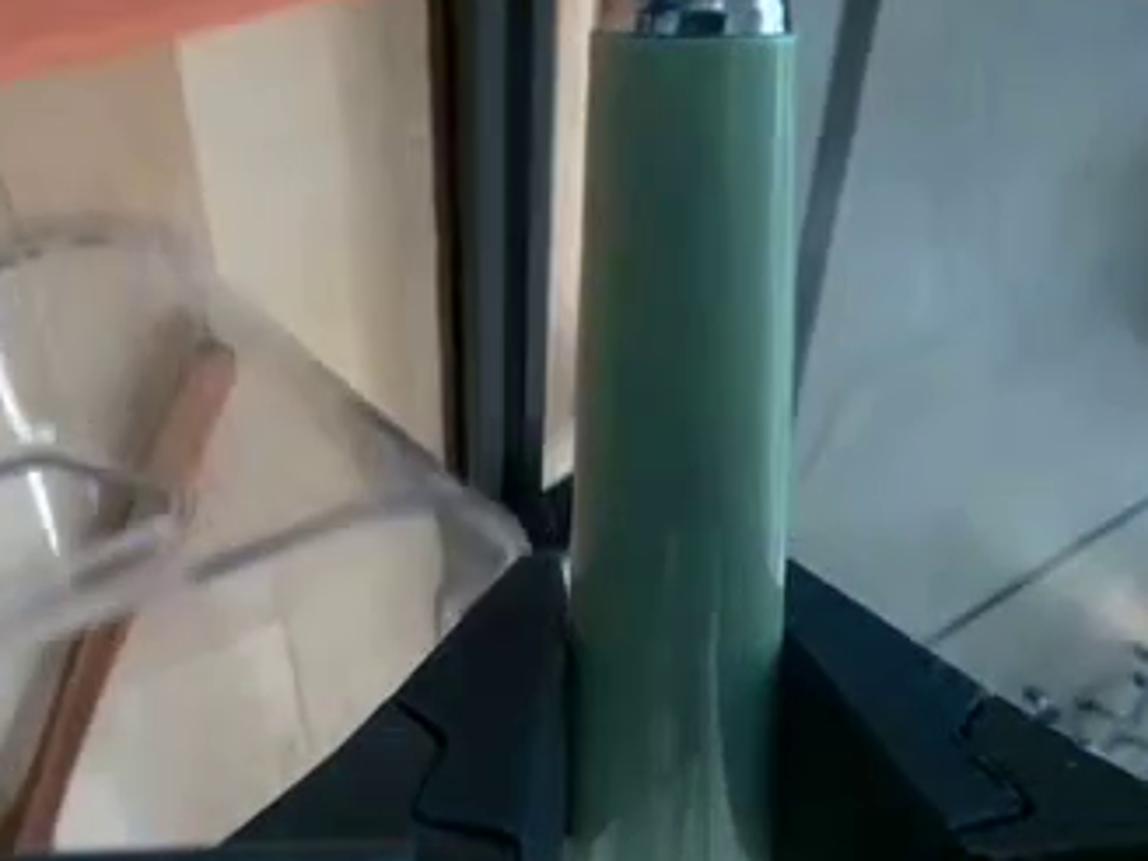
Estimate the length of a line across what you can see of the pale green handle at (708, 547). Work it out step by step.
Physical span ≈ 1.6 cm
Edge pixels: (577, 544), (783, 550)
Span in pixels = √((783 - 577)² + (550 - 544)²) = 206 px
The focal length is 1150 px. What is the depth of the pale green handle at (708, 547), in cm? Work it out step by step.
Depth = focal length · physical span / span in pixels = 1150 · 1.6 / 206 = 8.9 cm
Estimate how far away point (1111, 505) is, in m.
3.494
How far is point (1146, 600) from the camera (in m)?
4.274
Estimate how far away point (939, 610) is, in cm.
314.3
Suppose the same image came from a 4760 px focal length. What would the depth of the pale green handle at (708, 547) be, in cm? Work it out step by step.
Depth = focal length · physical span / span in pixels = 4760 · 1.6 / 206 = 37.0 cm
